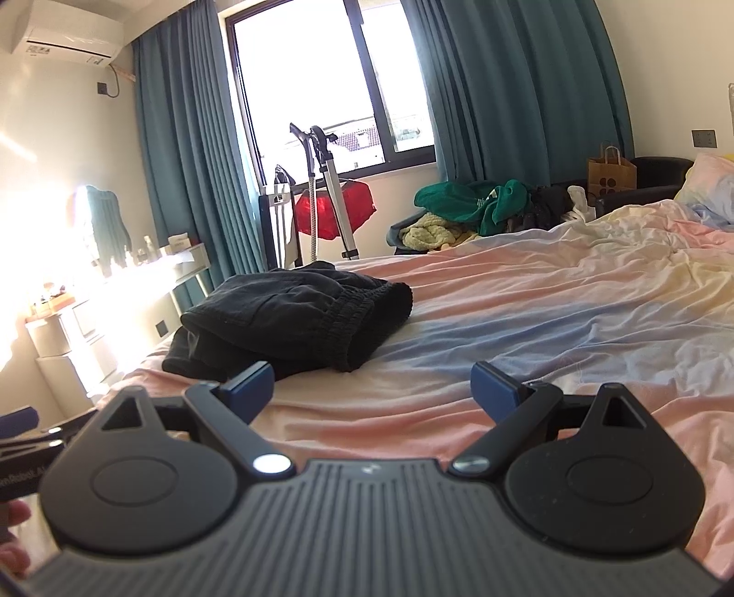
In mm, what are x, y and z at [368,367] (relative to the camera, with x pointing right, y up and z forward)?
(-7, -110, 454)

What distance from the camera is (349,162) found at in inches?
82.74

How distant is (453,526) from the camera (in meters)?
0.042

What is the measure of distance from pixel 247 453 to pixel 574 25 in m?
2.515

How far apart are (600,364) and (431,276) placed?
422 mm

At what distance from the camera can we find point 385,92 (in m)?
1.896

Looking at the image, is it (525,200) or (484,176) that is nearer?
(525,200)

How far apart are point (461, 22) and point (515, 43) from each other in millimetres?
339

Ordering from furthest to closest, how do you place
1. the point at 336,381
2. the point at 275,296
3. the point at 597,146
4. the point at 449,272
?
the point at 597,146, the point at 449,272, the point at 275,296, the point at 336,381

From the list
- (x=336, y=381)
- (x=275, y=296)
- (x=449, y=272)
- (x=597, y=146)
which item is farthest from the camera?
(x=597, y=146)

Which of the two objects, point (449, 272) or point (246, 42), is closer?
point (449, 272)

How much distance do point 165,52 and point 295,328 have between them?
2.536m

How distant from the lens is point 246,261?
6.811 ft

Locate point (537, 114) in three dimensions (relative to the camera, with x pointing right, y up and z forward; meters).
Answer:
(0.937, 0.980, 1.619)

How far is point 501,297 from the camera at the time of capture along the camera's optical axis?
560 millimetres

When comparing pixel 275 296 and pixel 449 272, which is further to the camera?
pixel 449 272

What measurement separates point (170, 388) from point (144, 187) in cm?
214.5

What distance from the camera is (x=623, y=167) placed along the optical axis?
1386mm

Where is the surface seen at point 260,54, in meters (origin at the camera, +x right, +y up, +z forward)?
(-0.793, 1.621, 1.905)

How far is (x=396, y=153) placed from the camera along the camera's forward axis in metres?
1.996

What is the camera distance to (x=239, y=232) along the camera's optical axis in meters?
2.027

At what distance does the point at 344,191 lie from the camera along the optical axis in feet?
5.299

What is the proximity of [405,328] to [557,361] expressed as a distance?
0.255 m
